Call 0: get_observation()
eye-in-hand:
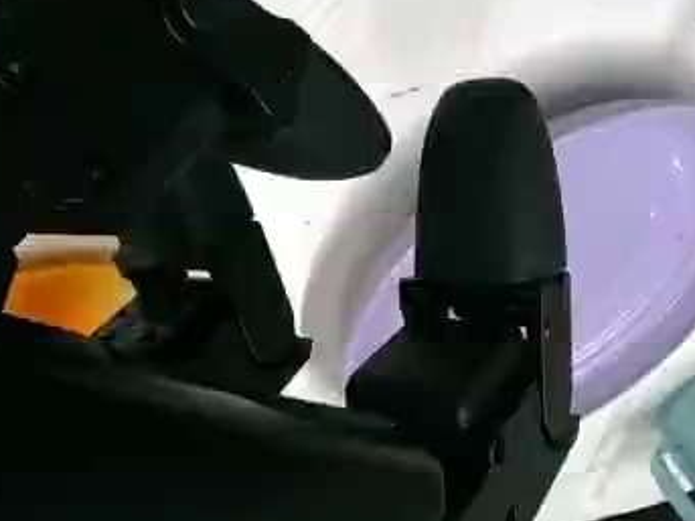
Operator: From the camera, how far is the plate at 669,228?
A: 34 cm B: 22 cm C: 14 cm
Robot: A
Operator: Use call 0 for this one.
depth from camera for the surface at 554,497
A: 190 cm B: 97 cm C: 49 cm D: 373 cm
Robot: C
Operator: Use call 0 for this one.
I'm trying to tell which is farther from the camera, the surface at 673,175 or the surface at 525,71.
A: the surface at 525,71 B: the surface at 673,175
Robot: B
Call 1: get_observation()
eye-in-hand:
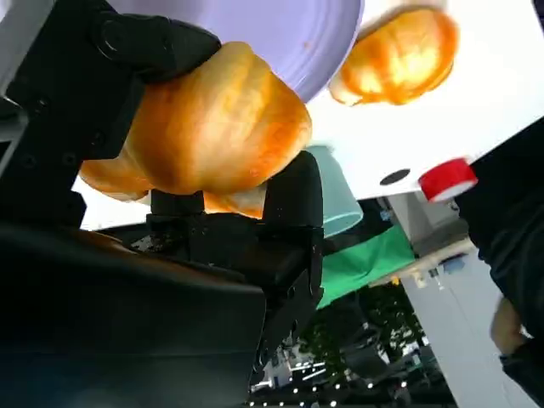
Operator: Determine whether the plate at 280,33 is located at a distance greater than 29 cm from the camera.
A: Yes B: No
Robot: B
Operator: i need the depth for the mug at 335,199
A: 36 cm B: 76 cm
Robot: A
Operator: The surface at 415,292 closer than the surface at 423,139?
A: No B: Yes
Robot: A
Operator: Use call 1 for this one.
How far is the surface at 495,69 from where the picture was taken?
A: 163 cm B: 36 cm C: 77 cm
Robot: B
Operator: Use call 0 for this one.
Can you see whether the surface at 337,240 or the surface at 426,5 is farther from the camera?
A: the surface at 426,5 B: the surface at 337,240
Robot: B
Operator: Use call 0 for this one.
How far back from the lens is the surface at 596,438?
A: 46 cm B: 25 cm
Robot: A
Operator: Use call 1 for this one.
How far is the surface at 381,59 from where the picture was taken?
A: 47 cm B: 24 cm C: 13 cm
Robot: B
